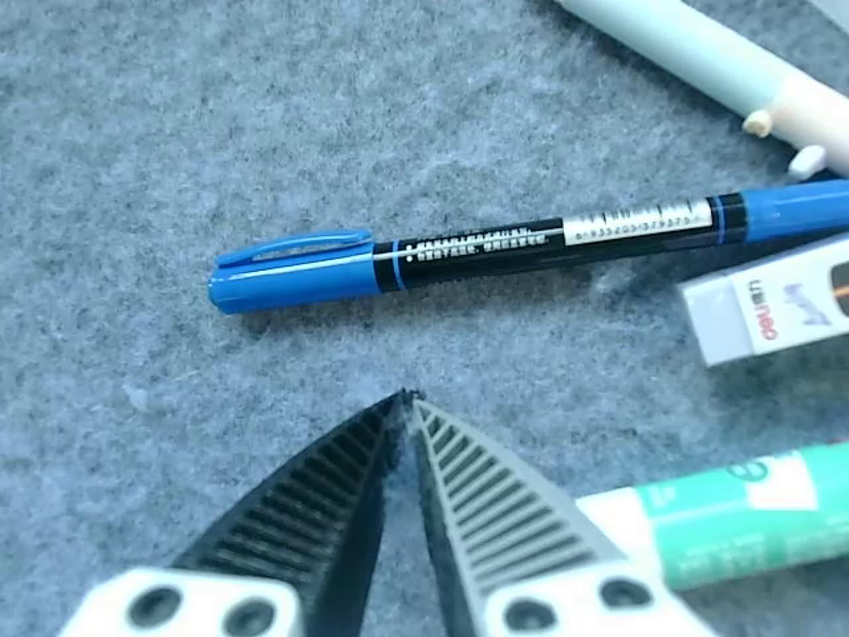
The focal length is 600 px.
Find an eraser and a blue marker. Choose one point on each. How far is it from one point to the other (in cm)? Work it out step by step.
Eraser: pixel (768, 315), depth ≈ 11.2 cm
Blue marker: pixel (529, 244), depth ≈ 12.6 cm
Gap in the image plane ≈ 4.4 cm
Depth gap = 12.6 - 11.2 = 1.4 cm
Distance = sqrt(gap in the image plane^2 + depth gap^2) = sqrt(4.4^2 + 1.4^2) = 4.6 cm
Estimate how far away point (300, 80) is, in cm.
14.7
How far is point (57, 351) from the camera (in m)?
0.150
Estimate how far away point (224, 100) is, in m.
0.150
